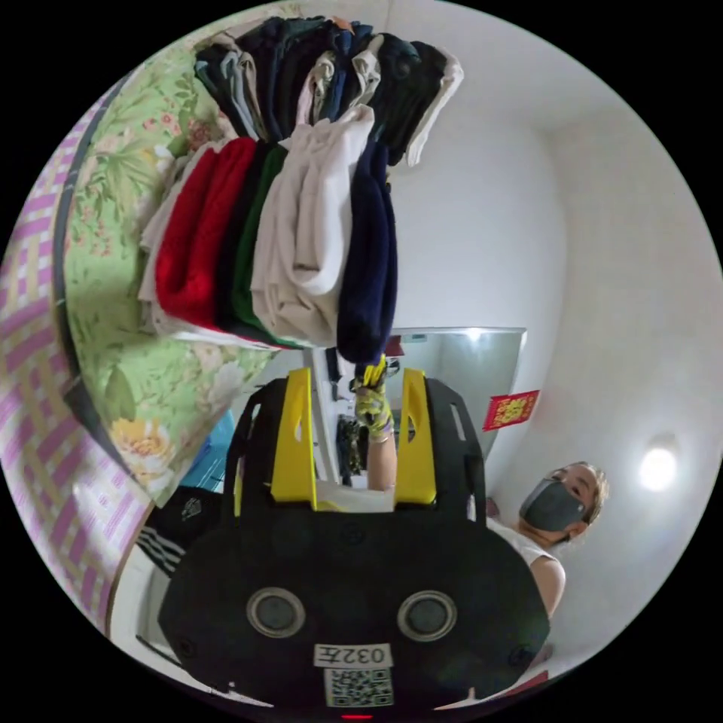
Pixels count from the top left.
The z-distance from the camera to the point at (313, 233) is 12.1 centimetres.
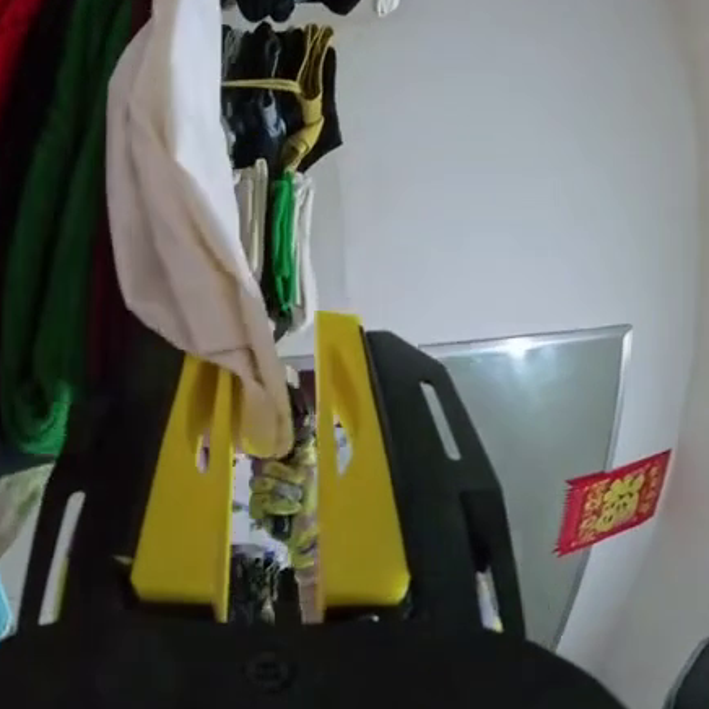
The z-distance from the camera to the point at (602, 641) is 226.1 centimetres.
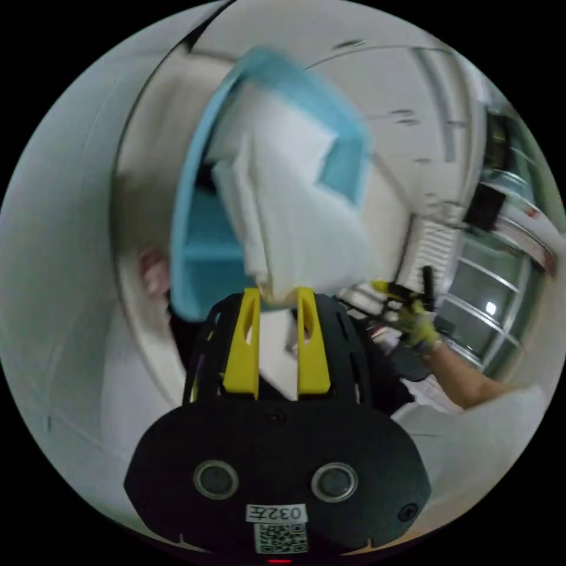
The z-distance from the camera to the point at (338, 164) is 32.9 centimetres.
